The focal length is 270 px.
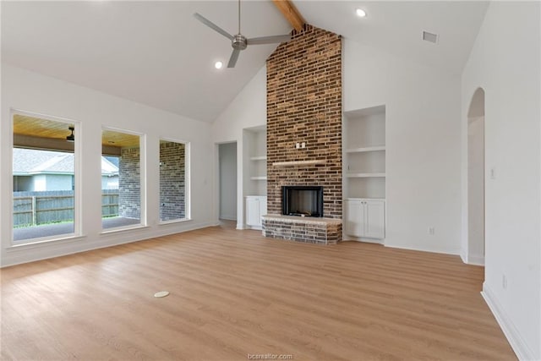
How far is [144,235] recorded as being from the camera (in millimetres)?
5789

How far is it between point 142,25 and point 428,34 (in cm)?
414

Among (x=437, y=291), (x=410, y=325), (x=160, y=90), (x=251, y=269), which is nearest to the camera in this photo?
(x=410, y=325)

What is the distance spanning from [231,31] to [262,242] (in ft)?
13.5

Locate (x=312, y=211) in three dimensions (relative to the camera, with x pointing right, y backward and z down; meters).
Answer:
(0.92, -5.93, 0.69)

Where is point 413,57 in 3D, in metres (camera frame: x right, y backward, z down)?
(2.36, -4.46, -2.03)

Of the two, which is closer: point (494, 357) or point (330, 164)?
point (494, 357)

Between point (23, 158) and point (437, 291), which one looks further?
point (23, 158)

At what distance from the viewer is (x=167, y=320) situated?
2301mm

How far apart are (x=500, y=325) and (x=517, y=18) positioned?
233 centimetres

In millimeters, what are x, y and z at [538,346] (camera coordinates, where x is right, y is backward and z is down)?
(1560, -1579, 966)

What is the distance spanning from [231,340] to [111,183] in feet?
15.2

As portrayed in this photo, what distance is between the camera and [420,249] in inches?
181

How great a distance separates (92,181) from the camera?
489cm

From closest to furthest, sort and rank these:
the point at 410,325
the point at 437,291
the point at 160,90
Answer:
the point at 410,325
the point at 437,291
the point at 160,90

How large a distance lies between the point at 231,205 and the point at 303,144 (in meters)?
4.05

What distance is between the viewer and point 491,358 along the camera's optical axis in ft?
5.88

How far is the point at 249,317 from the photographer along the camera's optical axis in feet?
7.70

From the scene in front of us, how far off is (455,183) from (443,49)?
2.03 m

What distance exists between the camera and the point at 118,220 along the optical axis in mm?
5590

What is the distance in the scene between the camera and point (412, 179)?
466cm

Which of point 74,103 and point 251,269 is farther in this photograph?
point 74,103

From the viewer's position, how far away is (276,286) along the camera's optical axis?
9.99 ft
